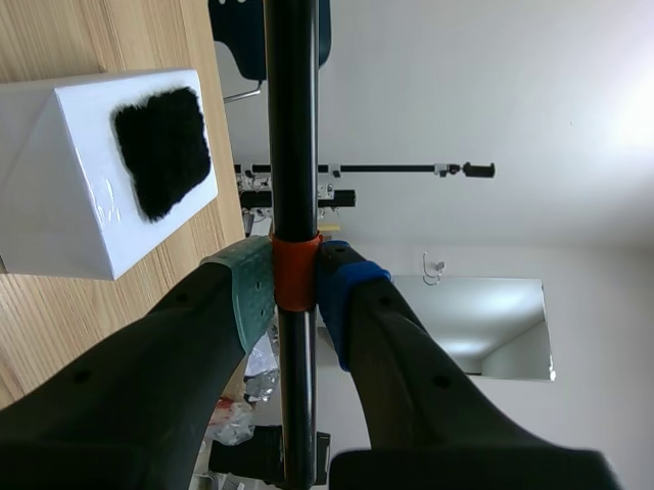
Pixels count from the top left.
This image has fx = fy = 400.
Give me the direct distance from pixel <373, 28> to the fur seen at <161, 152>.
About 49.1 inches.

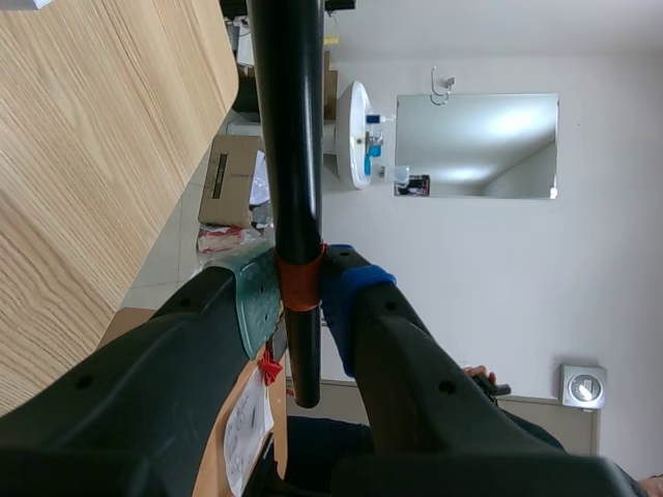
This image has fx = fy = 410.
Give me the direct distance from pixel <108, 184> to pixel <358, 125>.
About 77.0 inches.

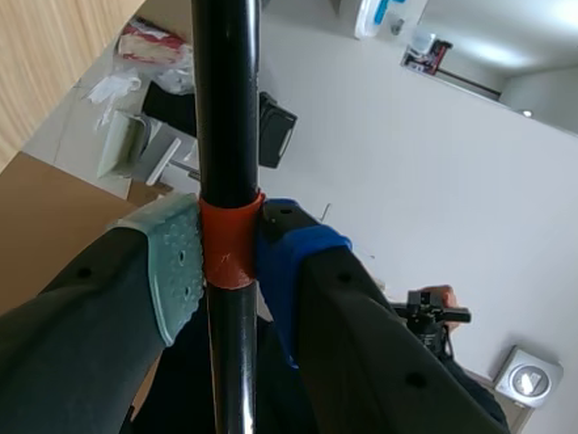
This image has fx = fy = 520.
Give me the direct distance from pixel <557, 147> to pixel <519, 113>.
About 8.3 inches.

